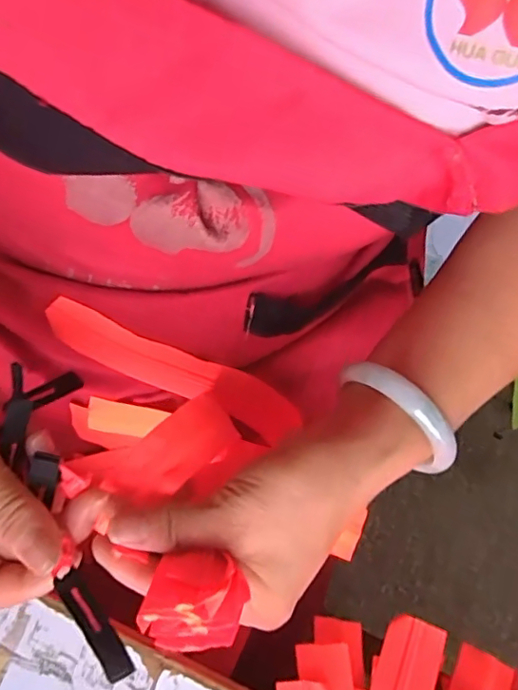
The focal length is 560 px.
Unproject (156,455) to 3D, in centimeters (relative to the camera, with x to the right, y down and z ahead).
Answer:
(-5.1, 5.5, 27.2)

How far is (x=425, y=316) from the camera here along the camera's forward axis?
0.309 meters

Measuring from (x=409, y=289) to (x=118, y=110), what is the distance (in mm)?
273

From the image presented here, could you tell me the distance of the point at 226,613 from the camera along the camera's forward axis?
8.60 inches

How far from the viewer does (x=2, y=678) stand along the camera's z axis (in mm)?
301

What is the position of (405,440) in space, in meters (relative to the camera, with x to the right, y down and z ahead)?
(0.066, 0.044, 0.261)

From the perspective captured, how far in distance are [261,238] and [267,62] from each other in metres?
0.094

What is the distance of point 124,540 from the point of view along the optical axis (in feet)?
0.781

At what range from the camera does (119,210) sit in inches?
10.28

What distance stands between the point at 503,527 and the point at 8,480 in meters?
1.051

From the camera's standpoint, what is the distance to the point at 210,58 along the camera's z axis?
0.617ft

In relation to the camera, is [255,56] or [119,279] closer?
[255,56]

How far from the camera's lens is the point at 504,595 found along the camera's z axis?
1062mm

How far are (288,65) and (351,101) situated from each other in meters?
0.026

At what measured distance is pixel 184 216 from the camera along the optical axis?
0.255m

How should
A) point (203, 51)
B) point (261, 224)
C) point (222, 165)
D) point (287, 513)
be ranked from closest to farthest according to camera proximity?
1. point (203, 51)
2. point (222, 165)
3. point (287, 513)
4. point (261, 224)

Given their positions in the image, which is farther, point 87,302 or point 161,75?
point 87,302

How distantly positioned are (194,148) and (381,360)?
15.8 centimetres

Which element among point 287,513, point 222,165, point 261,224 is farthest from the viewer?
point 261,224

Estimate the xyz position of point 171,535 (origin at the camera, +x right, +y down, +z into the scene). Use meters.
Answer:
(-0.039, 0.085, 0.243)

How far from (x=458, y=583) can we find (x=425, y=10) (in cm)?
107.0

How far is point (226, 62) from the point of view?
18.9 centimetres

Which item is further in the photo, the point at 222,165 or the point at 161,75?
the point at 222,165
